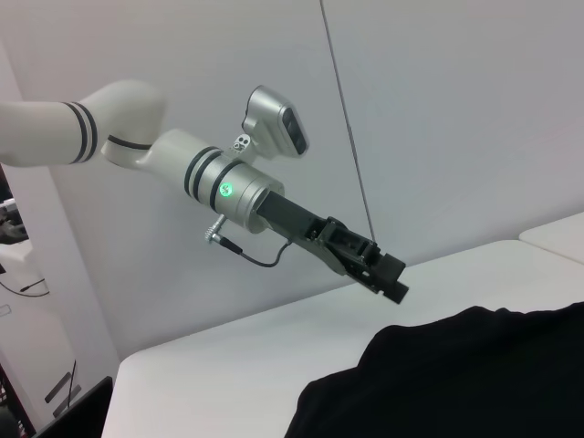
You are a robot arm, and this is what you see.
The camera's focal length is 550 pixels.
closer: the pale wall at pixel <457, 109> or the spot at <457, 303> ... the spot at <457, 303>
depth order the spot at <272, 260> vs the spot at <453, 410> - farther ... the spot at <272, 260>
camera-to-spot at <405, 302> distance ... 70.3 centimetres
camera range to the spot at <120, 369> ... 73.3 centimetres
